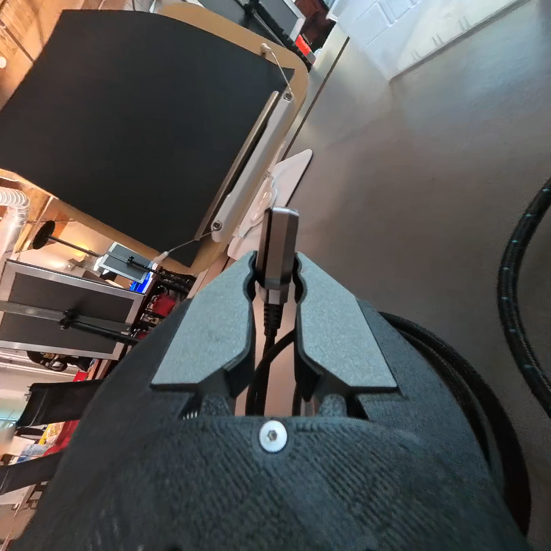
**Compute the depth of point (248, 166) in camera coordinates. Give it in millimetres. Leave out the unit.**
286

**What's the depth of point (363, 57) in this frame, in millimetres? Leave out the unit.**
391

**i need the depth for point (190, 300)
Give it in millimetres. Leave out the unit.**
93

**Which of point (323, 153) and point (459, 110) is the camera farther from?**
point (323, 153)

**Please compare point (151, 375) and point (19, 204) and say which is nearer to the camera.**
point (151, 375)

